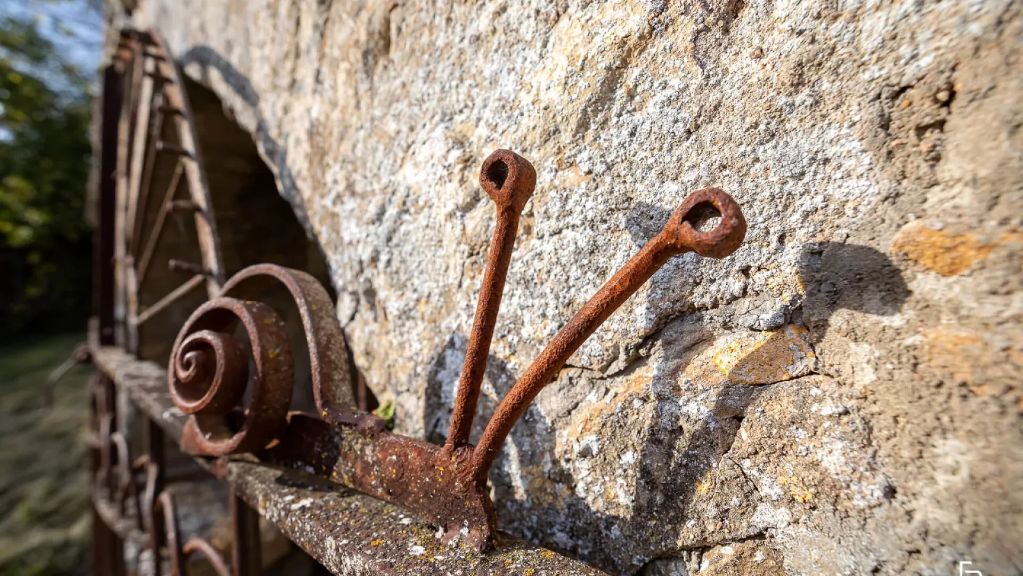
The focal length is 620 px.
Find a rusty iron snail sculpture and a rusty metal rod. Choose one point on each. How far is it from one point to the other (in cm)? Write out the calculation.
Rusty iron snail sculpture: pixel (364, 432), depth ≈ 22.9 cm
Rusty metal rod: pixel (510, 207), depth ≈ 18.5 cm
Offset across the image ≈ 9.5 cm
Depth offset = 22.9 − 18.5 = 4.4 cm
Straight-line distance = √(offset across the image² + depth offset²) = √(9.5² + 4.4²) = 10.5 cm
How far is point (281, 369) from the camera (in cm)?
25.0
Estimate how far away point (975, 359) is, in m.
0.147
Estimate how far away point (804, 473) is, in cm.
16.7
